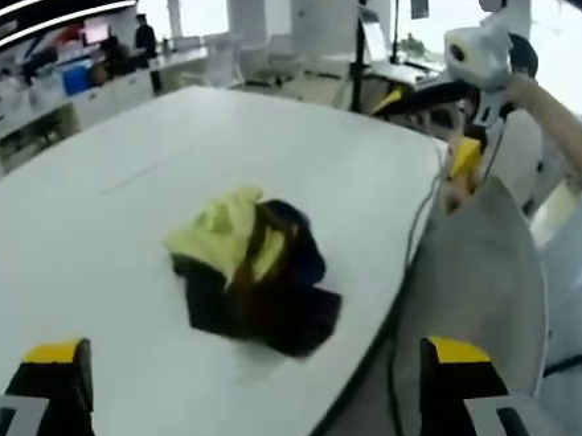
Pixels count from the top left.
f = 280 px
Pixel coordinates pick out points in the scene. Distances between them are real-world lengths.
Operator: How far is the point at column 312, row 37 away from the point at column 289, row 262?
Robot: 5.30 m
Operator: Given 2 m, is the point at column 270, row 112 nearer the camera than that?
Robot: Yes
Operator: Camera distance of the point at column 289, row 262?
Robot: 0.29 m
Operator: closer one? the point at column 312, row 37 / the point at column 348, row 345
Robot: The point at column 348, row 345
